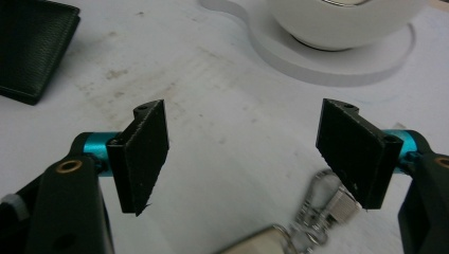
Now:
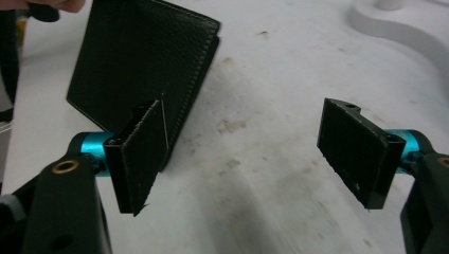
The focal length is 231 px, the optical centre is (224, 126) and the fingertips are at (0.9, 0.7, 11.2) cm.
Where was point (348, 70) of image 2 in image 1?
[198, 31]
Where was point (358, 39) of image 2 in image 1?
[206, 13]
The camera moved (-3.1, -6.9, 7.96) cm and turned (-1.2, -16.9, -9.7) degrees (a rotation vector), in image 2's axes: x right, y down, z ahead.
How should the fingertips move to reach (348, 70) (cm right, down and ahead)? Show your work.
Same point in image 1: (198, 31)
Lens distortion: small
With the camera's turn undone = (198, 31) rotated by (1.2, 16.9, 9.7) degrees = (284, 26)
Parallax in x = 284 - 348 = -64 px
Pixels from centre = 284 - 224 = 60 px
Depth = (focal length * move right - pixels from centre * move ahead) / parallax = (231 * (-3.1) - 60 * 7.96) / (-64) = (-716.1 - 477.6) / (-64) = -1193.7 / (-64) = 18.7 cm
Right of the camera = (x - centre x) * depth / focal length = (348 - 224) * 18.7 / 231 = 10.0 cm
Down from the camera = (y - centre y) * depth / focal length = (70 - 126) * 18.7 / 231 = -4.5 cm
Offset = (right, down, depth) - fingertips = (10.0, -4.5, 18.7) - (0.9, 0.7, 11.2) = (9.1, -5.2, 7.5) cm
Would closing now pinch that exact spot? no
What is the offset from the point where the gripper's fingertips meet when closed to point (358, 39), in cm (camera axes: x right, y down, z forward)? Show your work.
Same point in image 1: (206, 13)
Lens distortion: small
With the camera's turn undone = (206, 13) rotated by (1.2, 16.9, 9.7) degrees = (296, 7)
Parallax in x = 296 - 358 = -62 px
Pixels from centre = 296 - 224 = 72 px
Depth = (focal length * move right - pixels from centre * move ahead) / parallax = (231 * (-3.1) - 72 * 7.96) / (-62) = (-716.1 - 573.12) / (-62) = -1289.22 / (-62) = 20.8 cm
Right of the camera = (x - centre x) * depth / focal length = (358 - 224) * 20.8 / 231 = 12.1 cm
Down from the camera = (y - centre y) * depth / focal length = (39 - 126) * 20.8 / 231 = -7.8 cm
Offset = (right, down, depth) - fingertips = (12.1, -7.8, 20.8) - (0.9, 0.7, 11.2) = (11.2, -8.5, 9.6) cm
Would closing now pinch that exact spot? no
